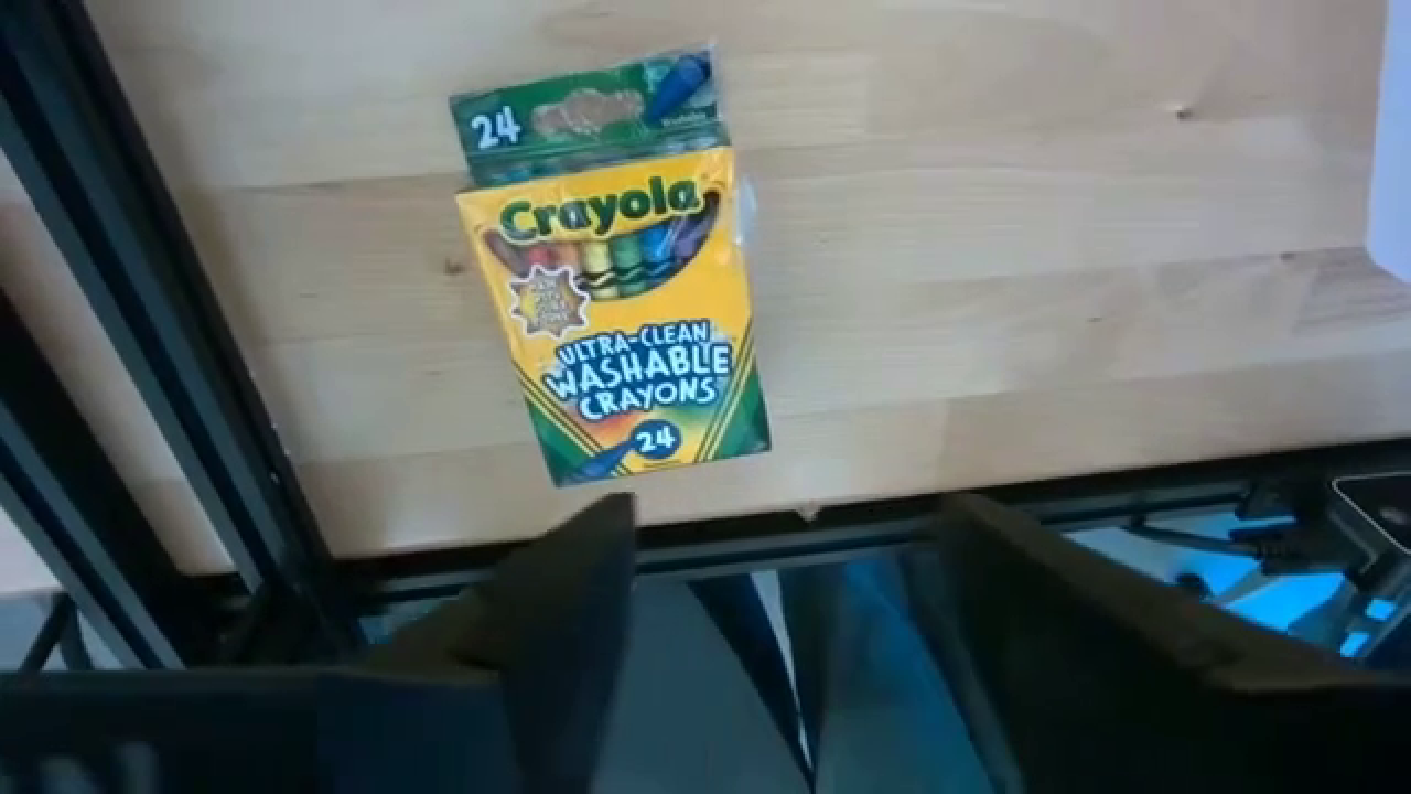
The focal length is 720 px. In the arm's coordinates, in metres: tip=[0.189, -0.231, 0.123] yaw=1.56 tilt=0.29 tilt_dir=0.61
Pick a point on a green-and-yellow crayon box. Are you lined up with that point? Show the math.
Green-and-yellow crayon box: at (616, 270)
Where the gripper would land: (686, 273)
Error right in the picture: about -0.018 m
Error up in the picture: about 0.002 m
Picture right, in the arm's axes = (cos(yaw), sin(yaw)) = (cos(1.56), sin(1.56)) = (0.011, 1.000)
Picture up, in the arm's axes = (-sin(yaw), cos(yaw)) = (-1.000, 0.011)
Move = error right * picture right + error up * picture up = -0.018 * (0.011, 1.000) + 0.002 * (-1.000, 0.011) = (-0.002, -0.018) m
Target = tip + move = (0.189, -0.231) + (-0.002, -0.018) = (0.187, -0.249) m
Distance to move = sqrt((-0.002)^2 + (-0.018)^2) = 0.018 m
Lined up (within 0.02 m)? 0.018 < 0.02, so yes
